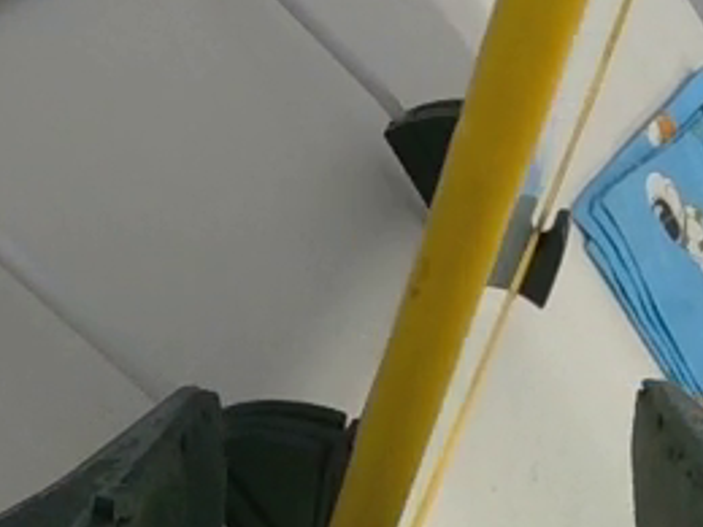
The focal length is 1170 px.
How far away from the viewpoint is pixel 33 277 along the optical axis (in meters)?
0.236

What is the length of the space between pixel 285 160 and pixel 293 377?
0.222 feet

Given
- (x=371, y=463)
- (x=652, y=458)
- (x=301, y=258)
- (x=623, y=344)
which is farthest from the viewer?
(x=623, y=344)

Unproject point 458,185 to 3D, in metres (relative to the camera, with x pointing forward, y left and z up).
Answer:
(0.092, -0.009, 0.006)

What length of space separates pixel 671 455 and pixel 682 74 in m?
0.579

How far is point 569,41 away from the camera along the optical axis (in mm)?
85

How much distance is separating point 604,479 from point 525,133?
0.315 m

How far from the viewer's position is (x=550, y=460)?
0.362 metres

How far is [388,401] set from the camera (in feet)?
0.346

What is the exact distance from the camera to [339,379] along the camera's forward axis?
0.981 feet

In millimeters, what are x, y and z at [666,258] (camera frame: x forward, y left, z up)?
(496, -136, 2)

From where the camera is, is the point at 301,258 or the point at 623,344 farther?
the point at 623,344

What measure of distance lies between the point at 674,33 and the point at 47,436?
546 millimetres

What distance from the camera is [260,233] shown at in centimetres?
30.3

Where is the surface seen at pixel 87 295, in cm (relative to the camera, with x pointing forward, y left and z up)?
(24.9, 5.5, -0.7)

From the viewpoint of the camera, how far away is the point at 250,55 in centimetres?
33.4

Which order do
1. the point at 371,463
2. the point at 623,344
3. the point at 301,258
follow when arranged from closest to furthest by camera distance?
the point at 371,463 < the point at 301,258 < the point at 623,344

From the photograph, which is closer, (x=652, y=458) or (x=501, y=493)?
(x=652, y=458)

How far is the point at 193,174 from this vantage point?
0.962 ft

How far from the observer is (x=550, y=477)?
14.12 inches

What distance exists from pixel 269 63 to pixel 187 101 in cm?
4.4

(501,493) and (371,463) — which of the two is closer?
(371,463)

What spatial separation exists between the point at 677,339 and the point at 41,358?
0.306 meters
